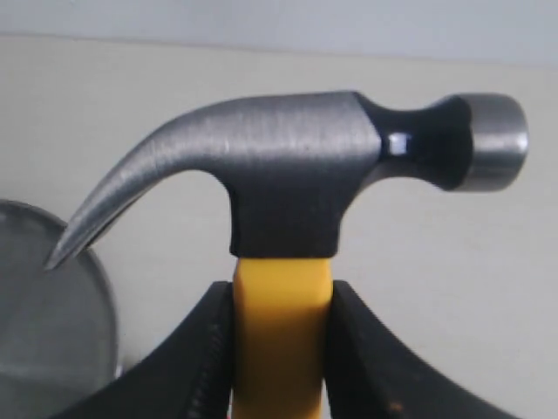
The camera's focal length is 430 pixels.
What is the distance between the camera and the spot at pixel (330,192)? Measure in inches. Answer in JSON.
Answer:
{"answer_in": 3.9}
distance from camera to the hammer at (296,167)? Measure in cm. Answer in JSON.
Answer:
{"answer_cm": 9.7}
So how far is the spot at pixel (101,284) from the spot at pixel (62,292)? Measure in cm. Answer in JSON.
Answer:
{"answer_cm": 4.0}
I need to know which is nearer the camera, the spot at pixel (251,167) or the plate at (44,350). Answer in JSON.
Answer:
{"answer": "spot at pixel (251,167)"}
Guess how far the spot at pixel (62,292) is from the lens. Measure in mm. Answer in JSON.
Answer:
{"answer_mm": 356}
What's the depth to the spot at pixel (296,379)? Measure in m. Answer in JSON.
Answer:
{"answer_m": 0.108}
